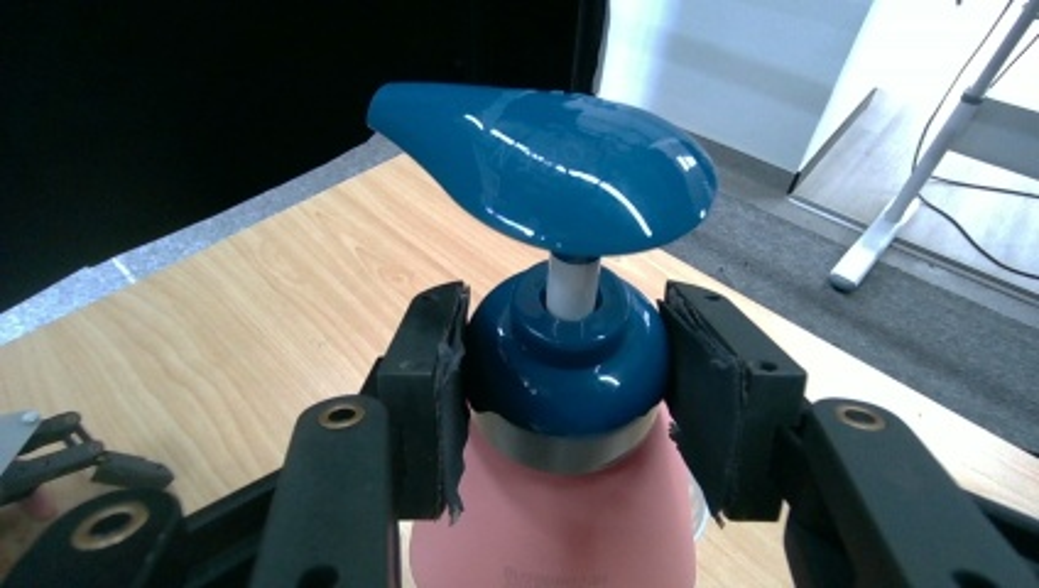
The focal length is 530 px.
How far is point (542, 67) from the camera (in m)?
1.544
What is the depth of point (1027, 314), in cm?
128.9
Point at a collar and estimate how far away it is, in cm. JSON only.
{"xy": [564, 356], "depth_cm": 7.5}
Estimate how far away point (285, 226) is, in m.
0.530
